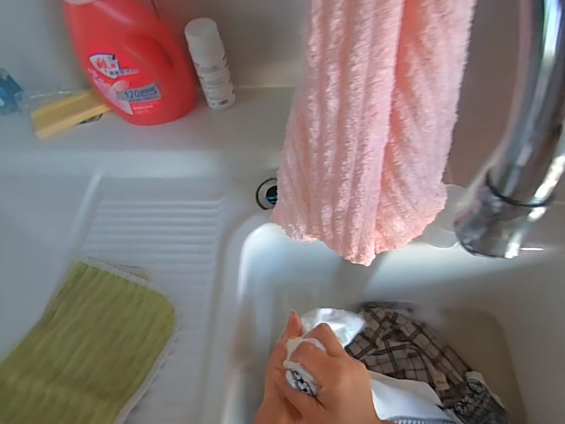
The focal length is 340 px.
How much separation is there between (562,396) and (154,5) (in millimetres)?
751

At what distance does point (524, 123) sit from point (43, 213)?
881 millimetres

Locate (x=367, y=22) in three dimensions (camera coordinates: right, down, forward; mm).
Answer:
(48, -108, 195)

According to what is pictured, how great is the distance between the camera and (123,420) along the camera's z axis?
0.37 meters

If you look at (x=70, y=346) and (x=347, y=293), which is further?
(x=347, y=293)

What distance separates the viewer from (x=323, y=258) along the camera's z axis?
58.6 centimetres

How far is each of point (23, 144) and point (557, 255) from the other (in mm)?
948

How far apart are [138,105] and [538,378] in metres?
0.70

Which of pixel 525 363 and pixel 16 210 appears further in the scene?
pixel 16 210

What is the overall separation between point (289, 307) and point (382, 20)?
0.51 metres

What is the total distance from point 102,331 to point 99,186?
0.783ft

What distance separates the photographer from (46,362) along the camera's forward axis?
0.41 meters

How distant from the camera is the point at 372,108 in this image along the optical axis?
0.767 feet

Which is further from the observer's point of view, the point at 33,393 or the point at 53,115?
the point at 53,115

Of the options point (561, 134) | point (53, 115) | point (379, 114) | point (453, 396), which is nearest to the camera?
point (561, 134)

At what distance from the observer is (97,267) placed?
465 millimetres

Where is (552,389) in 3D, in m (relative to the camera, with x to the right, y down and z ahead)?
(0.367, 0.241, 0.464)

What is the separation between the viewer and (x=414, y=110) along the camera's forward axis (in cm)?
25.0

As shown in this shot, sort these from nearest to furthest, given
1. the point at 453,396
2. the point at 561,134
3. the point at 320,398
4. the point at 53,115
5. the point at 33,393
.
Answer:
the point at 561,134, the point at 320,398, the point at 33,393, the point at 453,396, the point at 53,115

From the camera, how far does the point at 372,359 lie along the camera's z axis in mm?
537

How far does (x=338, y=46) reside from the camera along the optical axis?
21.4cm

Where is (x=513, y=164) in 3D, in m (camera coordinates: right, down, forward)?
(0.089, -0.018, 0.132)

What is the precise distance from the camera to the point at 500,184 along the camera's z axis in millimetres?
139
